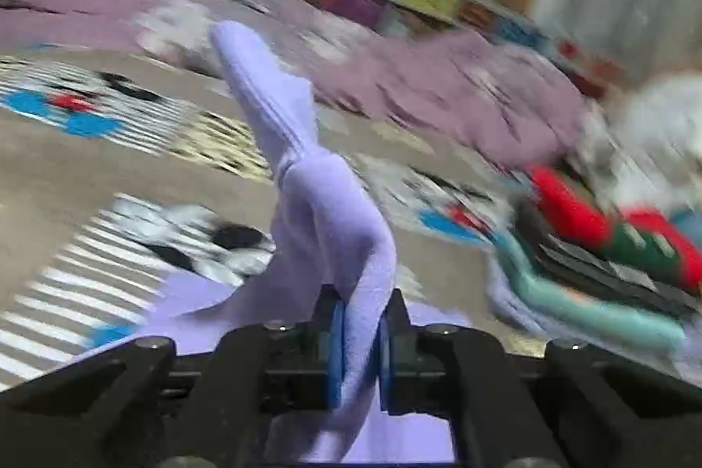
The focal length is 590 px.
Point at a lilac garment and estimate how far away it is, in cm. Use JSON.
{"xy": [499, 99], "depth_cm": 160.3}
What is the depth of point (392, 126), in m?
1.459
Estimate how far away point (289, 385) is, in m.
0.089
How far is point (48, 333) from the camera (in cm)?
30.7
